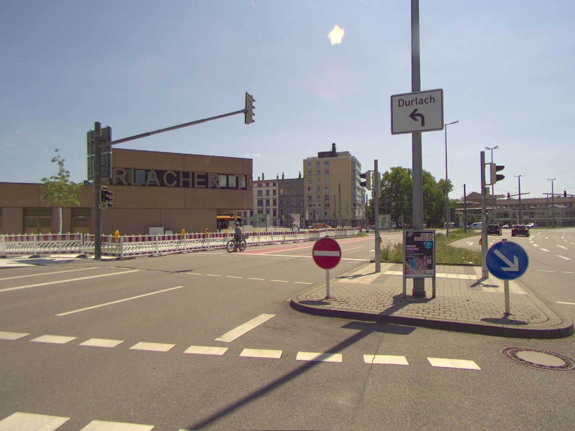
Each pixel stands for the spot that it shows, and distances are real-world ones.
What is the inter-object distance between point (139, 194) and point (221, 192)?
695 cm

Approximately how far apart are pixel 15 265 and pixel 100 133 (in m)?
7.06

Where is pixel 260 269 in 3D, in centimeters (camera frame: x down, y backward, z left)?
(163, -1105, 86)

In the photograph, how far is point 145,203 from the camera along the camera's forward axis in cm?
2957

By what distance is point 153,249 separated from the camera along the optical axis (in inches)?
720

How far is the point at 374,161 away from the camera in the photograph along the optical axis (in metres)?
11.5

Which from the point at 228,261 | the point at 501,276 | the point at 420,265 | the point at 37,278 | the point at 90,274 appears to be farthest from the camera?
the point at 228,261

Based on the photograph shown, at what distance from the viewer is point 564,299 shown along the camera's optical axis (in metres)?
7.01

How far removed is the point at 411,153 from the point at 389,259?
25.9ft

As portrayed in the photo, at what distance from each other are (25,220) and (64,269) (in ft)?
66.2

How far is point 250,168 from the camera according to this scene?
33862 millimetres

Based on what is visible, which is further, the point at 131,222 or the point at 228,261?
the point at 131,222

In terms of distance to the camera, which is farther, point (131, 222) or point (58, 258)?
point (131, 222)

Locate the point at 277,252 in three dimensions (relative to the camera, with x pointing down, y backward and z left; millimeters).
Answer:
(1748, -17377, 516)

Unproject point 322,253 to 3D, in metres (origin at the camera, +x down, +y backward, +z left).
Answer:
(0.69, -6.72, -0.66)

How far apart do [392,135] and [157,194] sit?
1044 inches

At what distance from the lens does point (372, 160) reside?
1146cm

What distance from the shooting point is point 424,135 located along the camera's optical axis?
22.2 ft

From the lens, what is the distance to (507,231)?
5134 cm

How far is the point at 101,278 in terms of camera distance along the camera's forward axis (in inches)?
356

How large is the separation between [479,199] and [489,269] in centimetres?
529

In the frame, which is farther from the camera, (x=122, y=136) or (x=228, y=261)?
(x=122, y=136)

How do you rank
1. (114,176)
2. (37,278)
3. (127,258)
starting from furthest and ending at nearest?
(114,176)
(127,258)
(37,278)
